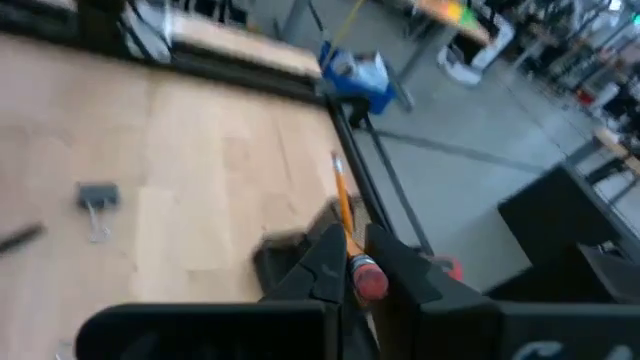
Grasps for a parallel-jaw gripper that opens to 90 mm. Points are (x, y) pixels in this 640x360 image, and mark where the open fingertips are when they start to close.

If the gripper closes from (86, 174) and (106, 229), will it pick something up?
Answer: Yes

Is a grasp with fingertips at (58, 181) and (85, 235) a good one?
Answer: No

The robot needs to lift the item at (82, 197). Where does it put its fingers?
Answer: [[92, 181], [107, 218]]

